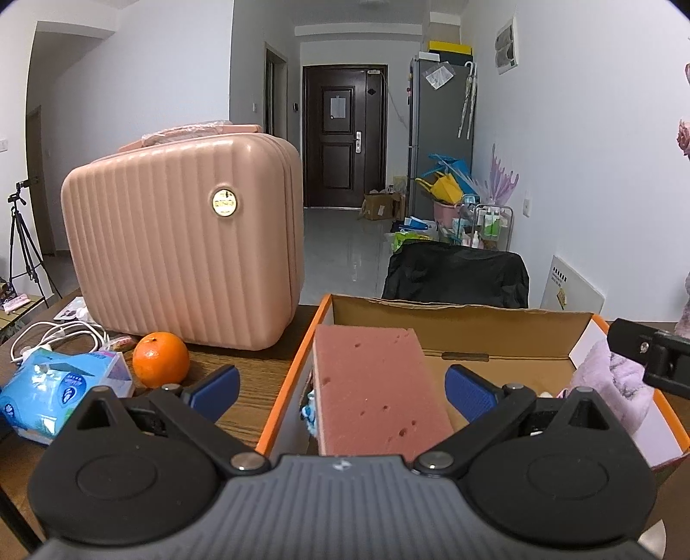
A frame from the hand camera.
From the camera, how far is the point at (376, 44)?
3.43 meters

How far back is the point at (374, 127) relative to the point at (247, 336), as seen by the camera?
3.70 meters

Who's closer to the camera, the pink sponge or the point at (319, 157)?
The pink sponge

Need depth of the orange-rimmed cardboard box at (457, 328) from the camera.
0.34 meters

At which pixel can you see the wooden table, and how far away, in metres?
(255, 375), 0.32 meters

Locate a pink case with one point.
(181, 241)

